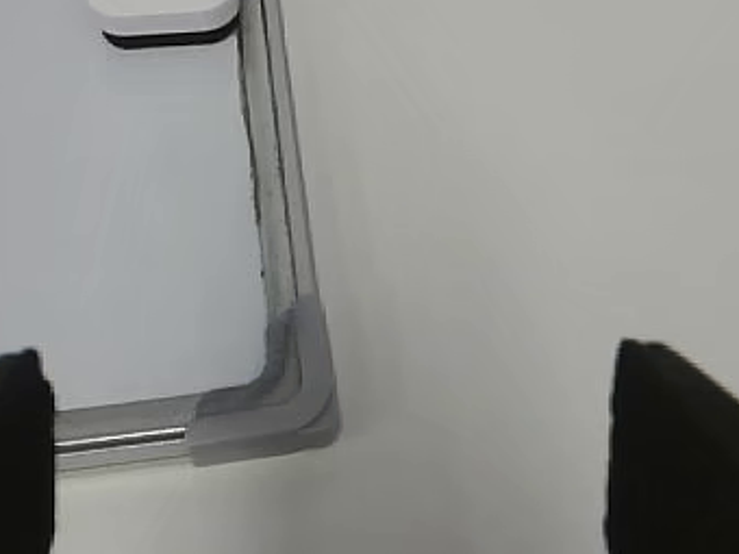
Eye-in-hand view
**Question:** Find the distance between point (368, 148) and the camera. Measure in cm.
**Answer:** 40.4 cm.

**Question:** Find the distance between point (496, 498) and the camera. Measure in cm.
**Answer:** 33.4 cm.

**Question:** Find the distance between point (727, 520) and the camera. Measure in cm.
**Answer:** 9.2 cm.

**Question:** Find the distance between point (592, 363) and the camera. Measure in cm.
**Answer:** 35.8 cm.

